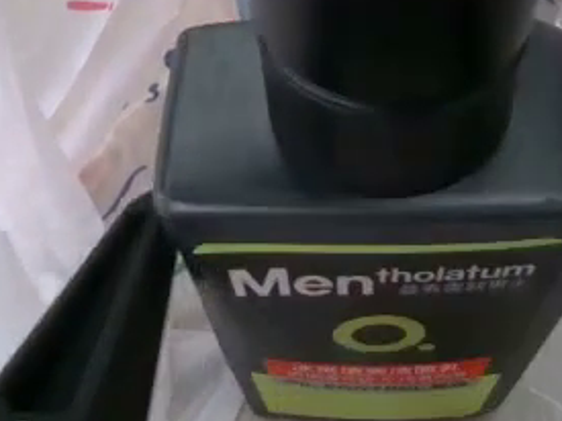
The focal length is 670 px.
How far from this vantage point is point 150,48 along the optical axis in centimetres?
20.3

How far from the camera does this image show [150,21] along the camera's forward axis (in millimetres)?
206

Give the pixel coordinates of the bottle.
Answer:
(375, 219)

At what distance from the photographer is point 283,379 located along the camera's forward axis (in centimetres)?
13.2

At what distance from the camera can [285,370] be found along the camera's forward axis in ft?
0.42

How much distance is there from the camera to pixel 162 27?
206 mm
